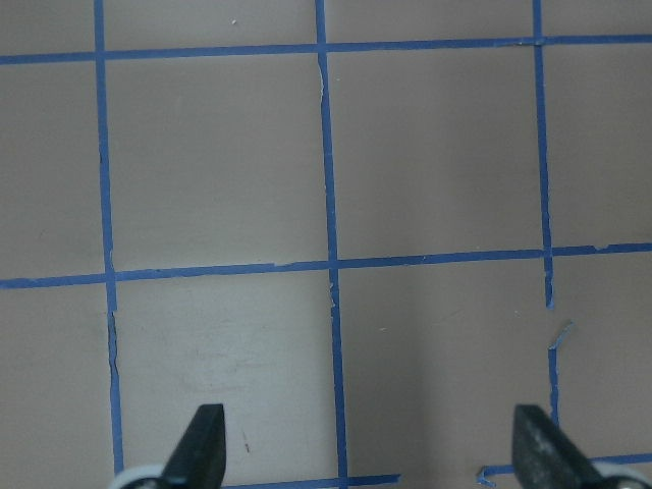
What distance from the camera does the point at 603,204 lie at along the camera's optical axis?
531 mm

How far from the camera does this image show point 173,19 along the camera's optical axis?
51.1cm

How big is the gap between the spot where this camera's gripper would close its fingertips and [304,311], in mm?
359

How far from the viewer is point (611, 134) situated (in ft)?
1.742

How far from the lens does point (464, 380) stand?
1.718 feet

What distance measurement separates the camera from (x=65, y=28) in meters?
0.506

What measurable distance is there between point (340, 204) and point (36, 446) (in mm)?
418

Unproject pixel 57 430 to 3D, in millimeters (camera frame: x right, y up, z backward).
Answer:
(-291, -197, -505)

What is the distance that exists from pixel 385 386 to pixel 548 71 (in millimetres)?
395

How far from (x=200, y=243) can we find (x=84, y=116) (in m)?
0.185

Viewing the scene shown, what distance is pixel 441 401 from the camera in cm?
52.3

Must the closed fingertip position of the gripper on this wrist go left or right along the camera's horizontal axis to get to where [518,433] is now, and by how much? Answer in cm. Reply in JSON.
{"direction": "right", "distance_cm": 4.4}

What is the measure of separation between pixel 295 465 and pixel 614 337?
383mm

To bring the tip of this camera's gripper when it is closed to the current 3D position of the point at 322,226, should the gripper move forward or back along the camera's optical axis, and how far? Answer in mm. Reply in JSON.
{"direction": "forward", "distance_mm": 358}

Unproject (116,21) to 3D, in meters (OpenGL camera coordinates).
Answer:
(-0.229, 0.243, -0.509)

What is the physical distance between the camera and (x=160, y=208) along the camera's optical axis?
51.0 centimetres

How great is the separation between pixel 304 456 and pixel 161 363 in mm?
185

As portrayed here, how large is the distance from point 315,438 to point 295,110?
0.360 meters

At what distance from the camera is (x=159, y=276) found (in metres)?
0.510

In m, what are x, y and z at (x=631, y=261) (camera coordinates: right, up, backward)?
(0.341, -0.017, -0.532)

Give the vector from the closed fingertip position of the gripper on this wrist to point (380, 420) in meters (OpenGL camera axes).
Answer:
(0.044, -0.134, -0.359)

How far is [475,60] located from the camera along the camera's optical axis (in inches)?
20.67
